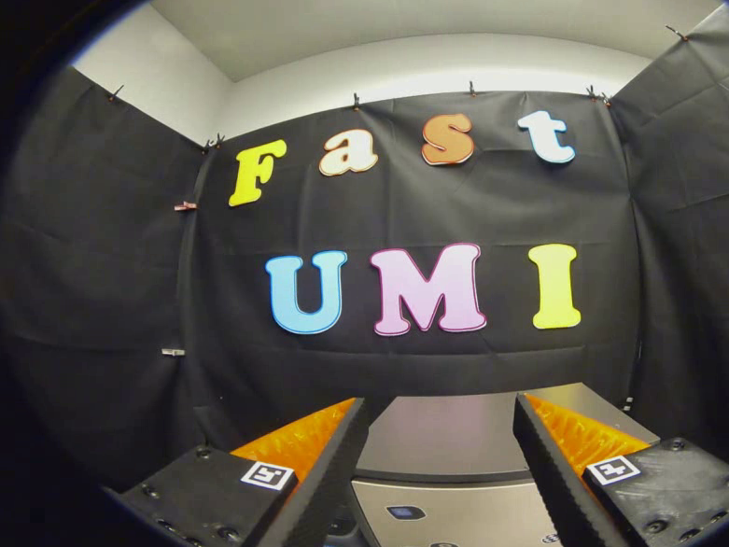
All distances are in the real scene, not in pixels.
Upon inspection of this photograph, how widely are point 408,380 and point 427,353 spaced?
11.8 cm

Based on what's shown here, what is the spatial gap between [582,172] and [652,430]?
1066 mm

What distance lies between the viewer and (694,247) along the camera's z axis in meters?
0.46

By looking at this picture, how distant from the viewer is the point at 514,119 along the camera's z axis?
3.037 ft

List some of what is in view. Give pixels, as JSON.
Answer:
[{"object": "washing machine", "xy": [452, 505]}, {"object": "control panel", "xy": [470, 541]}]

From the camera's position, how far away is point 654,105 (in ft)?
1.71

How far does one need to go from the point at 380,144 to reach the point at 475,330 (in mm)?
837

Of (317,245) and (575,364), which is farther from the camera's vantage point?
(317,245)

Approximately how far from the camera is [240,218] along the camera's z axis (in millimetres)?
1196

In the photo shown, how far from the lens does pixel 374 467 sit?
31.1 cm

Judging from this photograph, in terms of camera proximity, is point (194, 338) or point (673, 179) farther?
point (194, 338)

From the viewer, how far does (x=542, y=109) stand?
35.38 inches

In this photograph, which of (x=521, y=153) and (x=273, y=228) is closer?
(x=521, y=153)

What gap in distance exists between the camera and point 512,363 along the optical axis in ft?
2.60

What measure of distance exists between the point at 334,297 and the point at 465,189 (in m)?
0.59

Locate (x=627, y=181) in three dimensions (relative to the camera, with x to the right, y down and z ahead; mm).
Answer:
(920, -400, 751)

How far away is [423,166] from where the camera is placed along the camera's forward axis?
994mm

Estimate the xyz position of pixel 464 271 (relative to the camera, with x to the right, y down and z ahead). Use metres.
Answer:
(0.300, -0.008, 0.888)
